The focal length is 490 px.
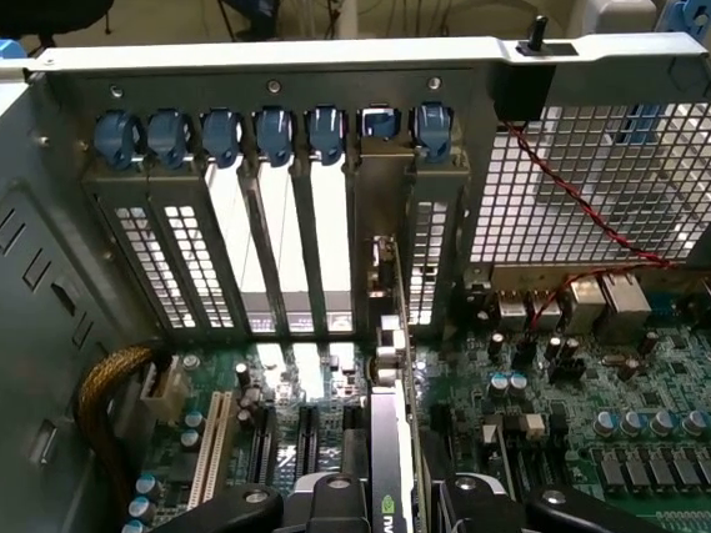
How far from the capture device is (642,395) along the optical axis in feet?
0.781

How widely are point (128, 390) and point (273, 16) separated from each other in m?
2.641

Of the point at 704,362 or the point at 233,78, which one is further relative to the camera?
the point at 704,362

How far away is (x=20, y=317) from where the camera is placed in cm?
15.8

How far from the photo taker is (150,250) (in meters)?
0.215

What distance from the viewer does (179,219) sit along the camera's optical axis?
0.662ft

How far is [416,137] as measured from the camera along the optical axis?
0.185m

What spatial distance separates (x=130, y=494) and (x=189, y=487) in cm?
2.5

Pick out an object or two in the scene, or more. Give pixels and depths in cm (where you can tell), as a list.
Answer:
- gpu (387, 458)
- red wire (581, 201)
- motherboard (581, 395): 23.9 cm

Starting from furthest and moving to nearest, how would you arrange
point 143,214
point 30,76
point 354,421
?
point 354,421 → point 143,214 → point 30,76

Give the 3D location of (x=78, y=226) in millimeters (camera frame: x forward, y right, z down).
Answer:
(188, -107, -15)

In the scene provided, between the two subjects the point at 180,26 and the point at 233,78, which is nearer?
the point at 233,78

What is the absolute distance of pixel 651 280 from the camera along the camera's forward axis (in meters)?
0.259

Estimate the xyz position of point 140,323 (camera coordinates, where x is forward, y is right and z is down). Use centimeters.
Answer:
(23.9, -10.5, 2.8)

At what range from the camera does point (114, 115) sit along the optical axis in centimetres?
18.2

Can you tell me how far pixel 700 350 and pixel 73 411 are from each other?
0.970 feet

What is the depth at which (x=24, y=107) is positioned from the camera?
158 mm

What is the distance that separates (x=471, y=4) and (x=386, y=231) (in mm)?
2882
